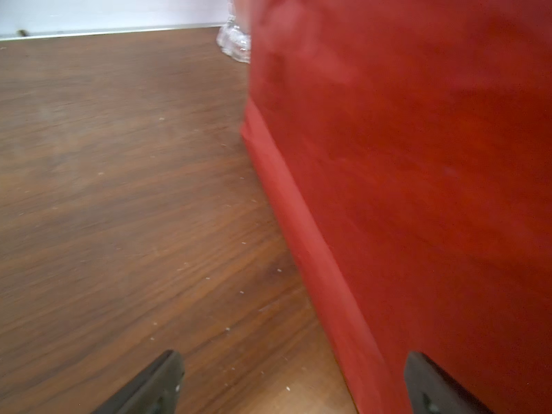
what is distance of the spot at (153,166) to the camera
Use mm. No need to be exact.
242 millimetres.
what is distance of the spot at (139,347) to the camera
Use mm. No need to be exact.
163 millimetres.
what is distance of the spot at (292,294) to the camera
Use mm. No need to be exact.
198 millimetres.
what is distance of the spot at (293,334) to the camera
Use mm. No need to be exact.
182 millimetres.
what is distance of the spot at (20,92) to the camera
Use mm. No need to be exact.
262 millimetres.
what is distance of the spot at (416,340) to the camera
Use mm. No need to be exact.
111 millimetres.
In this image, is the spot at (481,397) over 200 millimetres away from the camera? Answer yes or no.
No.
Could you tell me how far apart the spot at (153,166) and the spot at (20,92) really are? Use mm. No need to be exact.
160 millimetres.
